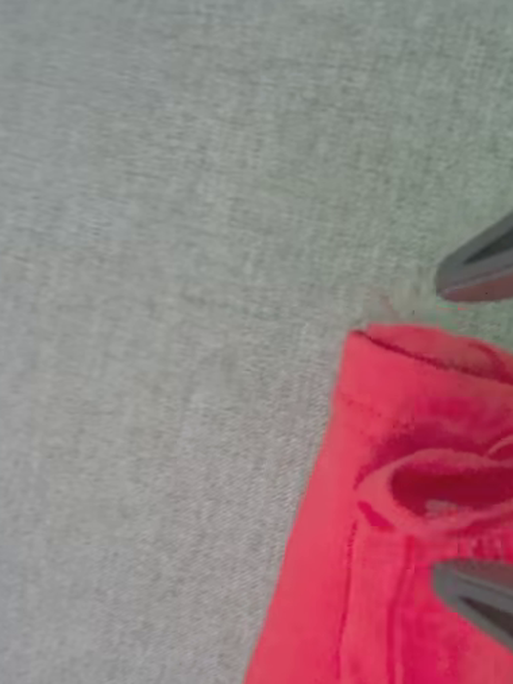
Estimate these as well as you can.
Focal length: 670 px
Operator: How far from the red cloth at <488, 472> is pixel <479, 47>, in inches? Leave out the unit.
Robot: 3.5
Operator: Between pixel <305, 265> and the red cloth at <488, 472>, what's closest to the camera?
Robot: red cloth at <488, 472>
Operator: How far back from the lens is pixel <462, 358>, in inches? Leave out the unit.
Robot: 5.3
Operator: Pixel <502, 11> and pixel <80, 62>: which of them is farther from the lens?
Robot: pixel <80, 62>
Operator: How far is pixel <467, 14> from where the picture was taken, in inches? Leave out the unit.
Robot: 5.8
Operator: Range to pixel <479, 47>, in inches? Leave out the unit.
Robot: 5.7
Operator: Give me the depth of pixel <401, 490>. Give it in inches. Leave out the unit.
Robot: 5.1
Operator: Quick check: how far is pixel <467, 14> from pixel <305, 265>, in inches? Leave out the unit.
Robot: 2.5
